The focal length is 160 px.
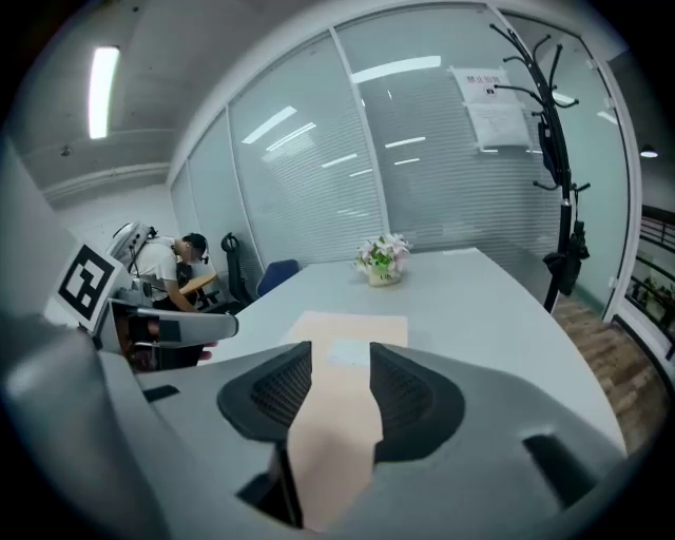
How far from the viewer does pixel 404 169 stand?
0.69m

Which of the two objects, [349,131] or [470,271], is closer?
[470,271]

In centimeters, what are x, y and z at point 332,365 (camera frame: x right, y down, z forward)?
(-1.0, 15.1, 21.7)

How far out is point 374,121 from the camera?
64.1 cm

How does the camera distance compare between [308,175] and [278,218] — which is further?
[278,218]

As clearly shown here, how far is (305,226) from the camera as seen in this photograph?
102.2cm

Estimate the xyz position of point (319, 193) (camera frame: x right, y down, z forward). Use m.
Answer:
(-0.122, -0.434, 0.905)

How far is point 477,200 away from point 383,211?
1.565 feet

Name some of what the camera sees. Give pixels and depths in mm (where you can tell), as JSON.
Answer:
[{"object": "folder", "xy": [348, 330], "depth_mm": 285}, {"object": "person", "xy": [174, 269]}]

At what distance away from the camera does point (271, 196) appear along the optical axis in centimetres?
104.5

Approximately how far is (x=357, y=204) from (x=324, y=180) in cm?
24.3

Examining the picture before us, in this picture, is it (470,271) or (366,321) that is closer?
(366,321)

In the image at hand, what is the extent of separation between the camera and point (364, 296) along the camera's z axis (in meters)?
0.51

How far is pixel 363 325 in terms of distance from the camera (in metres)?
0.29

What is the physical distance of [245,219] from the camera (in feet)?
4.04

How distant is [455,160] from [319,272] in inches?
35.44

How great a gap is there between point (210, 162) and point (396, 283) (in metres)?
2.01

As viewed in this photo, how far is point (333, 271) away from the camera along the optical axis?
82.8 cm
